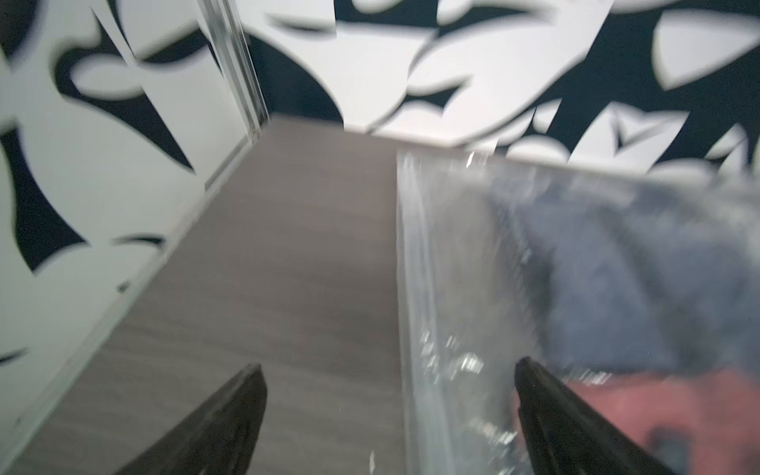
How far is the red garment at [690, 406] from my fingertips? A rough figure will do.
Around 0.26 m
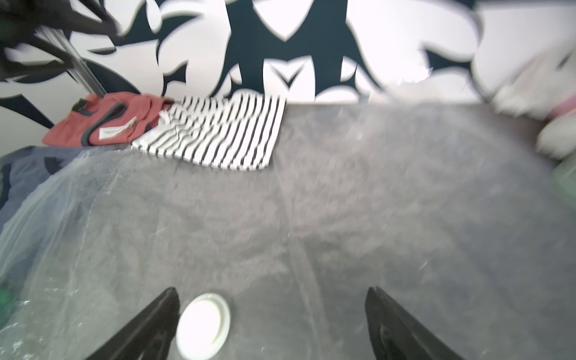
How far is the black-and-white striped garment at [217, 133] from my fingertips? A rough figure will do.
Around 0.37 m
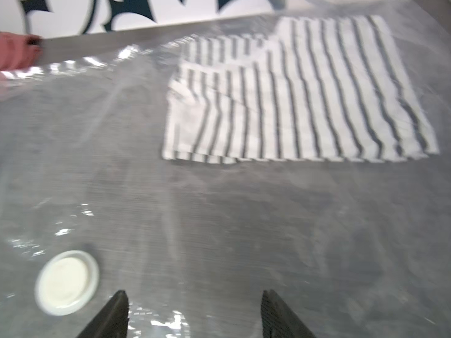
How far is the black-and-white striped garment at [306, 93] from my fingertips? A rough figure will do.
Around 0.24 m
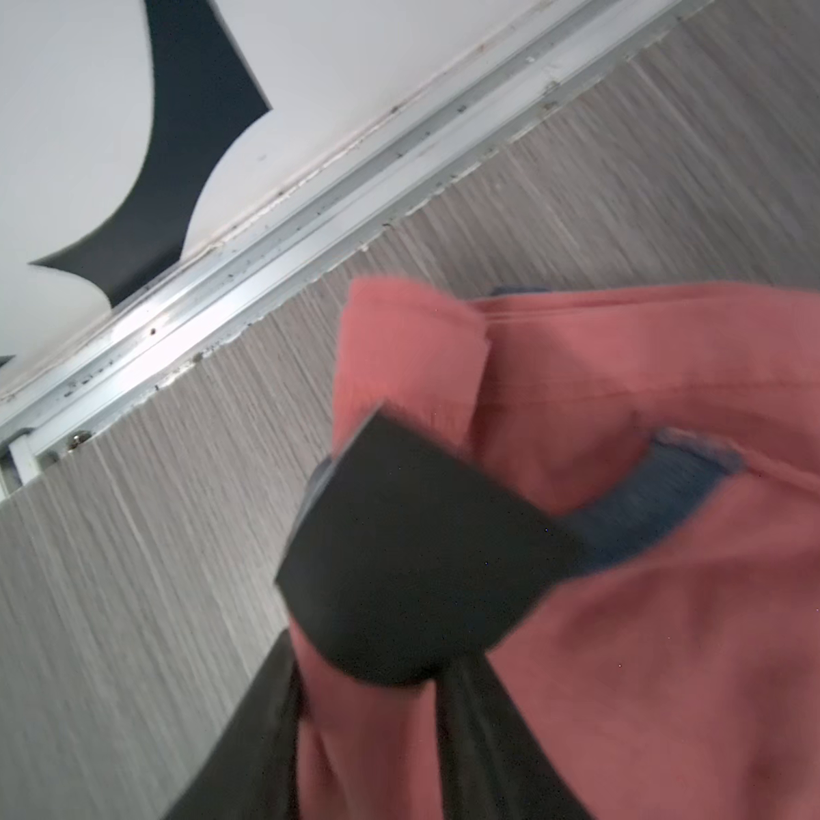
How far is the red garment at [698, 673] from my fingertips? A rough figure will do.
Around 0.10 m
